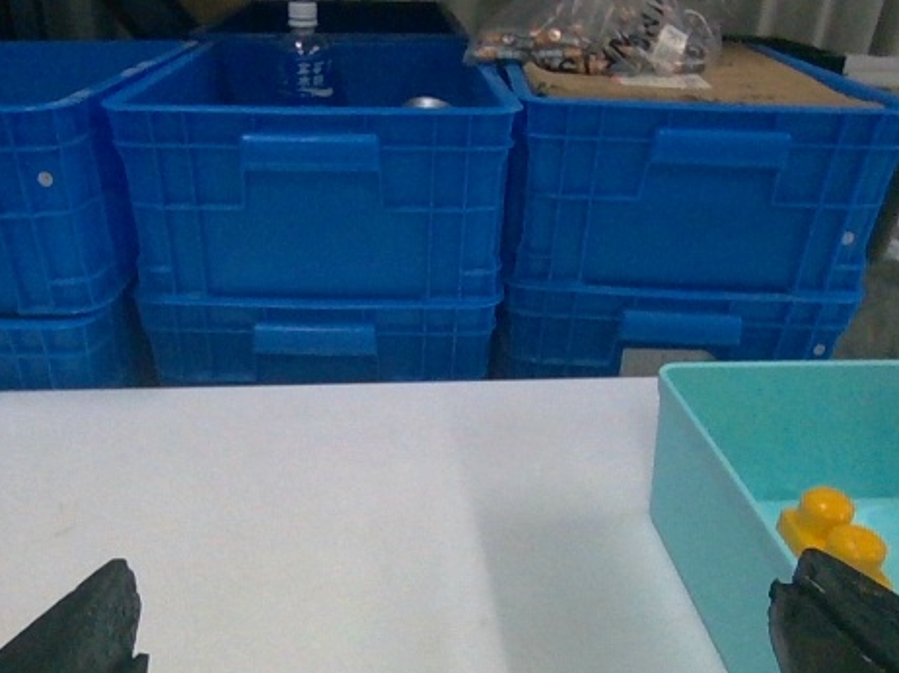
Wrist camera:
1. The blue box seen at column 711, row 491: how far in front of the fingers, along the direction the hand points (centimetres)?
23.3 centimetres.
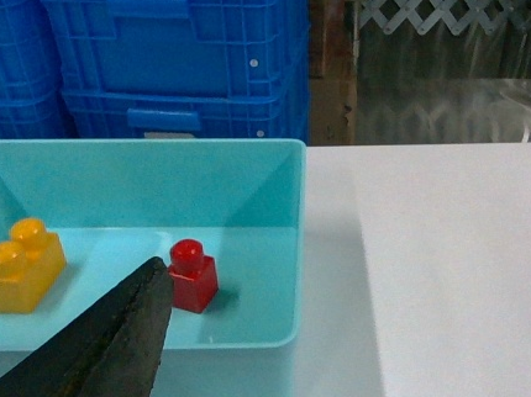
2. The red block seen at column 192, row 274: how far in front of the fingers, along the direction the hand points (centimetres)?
21.3 centimetres.
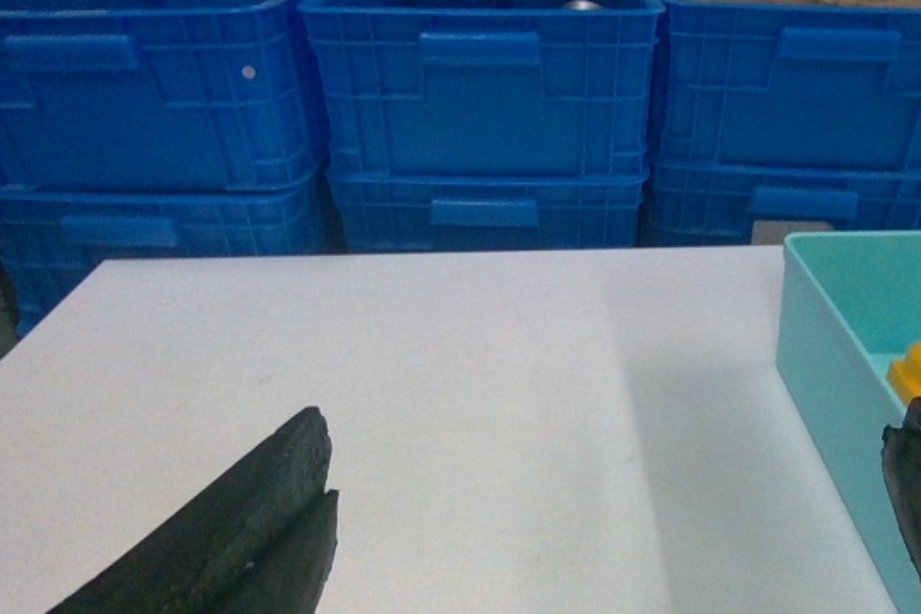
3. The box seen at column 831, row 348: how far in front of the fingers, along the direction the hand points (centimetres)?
23.2 centimetres.
